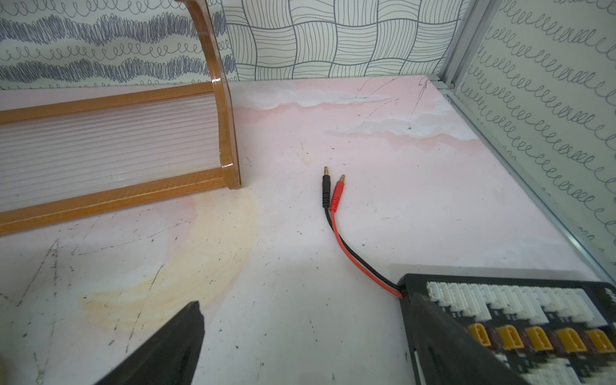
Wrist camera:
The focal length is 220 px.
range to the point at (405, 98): 32.9 centimeters
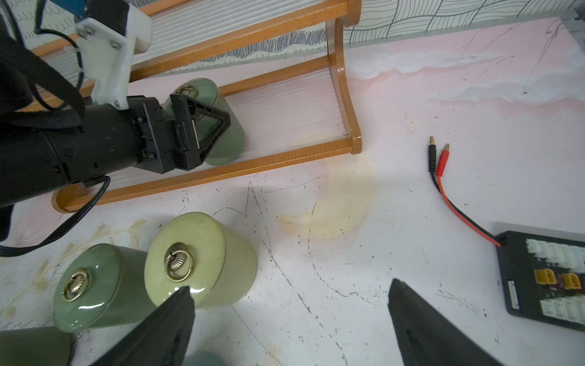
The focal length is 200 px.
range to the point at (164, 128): 18.8 centimeters
